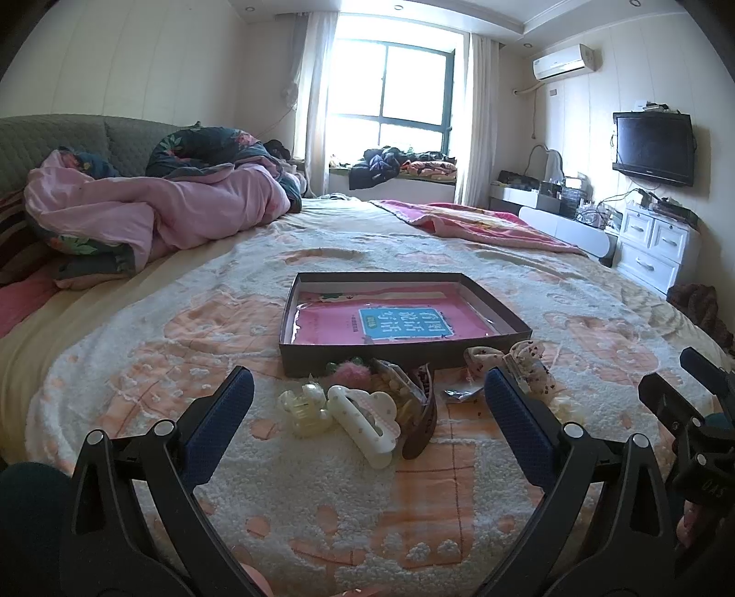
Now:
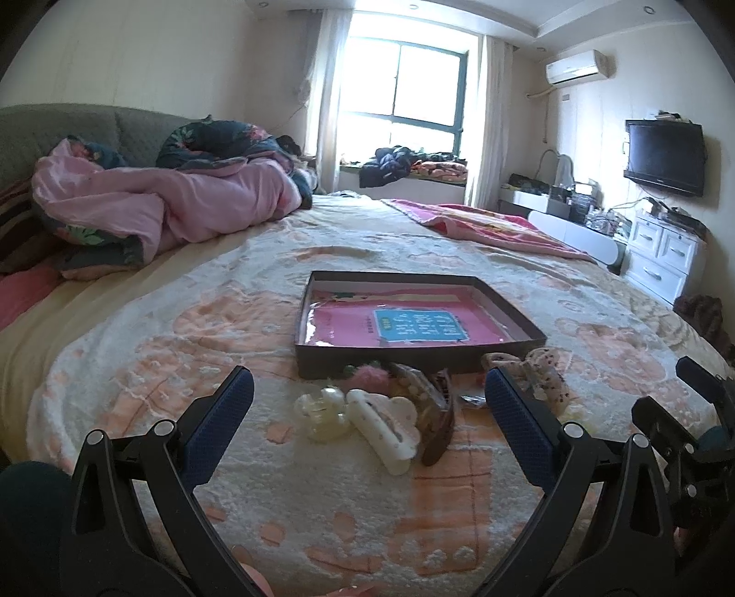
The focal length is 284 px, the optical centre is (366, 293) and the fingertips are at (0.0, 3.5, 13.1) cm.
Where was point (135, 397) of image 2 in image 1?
[128, 399]
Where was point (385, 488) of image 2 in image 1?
[368, 482]
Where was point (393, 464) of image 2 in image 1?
[374, 458]
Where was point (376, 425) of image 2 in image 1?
[357, 420]
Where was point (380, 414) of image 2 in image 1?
[361, 409]
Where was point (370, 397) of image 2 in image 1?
[351, 392]
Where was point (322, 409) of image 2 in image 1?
[303, 404]
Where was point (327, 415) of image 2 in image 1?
[309, 410]
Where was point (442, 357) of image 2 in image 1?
[425, 353]
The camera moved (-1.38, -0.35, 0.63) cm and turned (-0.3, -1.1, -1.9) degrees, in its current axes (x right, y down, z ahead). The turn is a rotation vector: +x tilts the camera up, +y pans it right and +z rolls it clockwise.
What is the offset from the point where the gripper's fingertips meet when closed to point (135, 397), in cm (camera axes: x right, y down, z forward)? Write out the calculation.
Same point in image 1: (128, 399)
Lens distortion: too large to triangulate
Depth ≈ 19.0 cm
Right of the camera ≈ -22.1 cm
Down from the camera ≈ 10.0 cm
Offset = (right, down, depth) − fingertips = (-22.1, 10.0, 19.0) − (0.0, 3.5, 13.1) = (-22.1, 6.5, 5.9) cm
Would closing now pinch that exact spot? no
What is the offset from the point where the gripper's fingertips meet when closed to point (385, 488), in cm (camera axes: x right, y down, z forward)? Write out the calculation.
Same point in image 1: (368, 482)
Lens distortion: too large to triangulate
Depth ≈ 16.6 cm
Right of the camera ≈ 1.3 cm
Down from the camera ≈ 13.9 cm
Offset = (right, down, depth) − fingertips = (1.3, 13.9, 16.6) − (0.0, 3.5, 13.1) = (1.3, 10.4, 3.5) cm
Would closing now pinch that exact spot? no
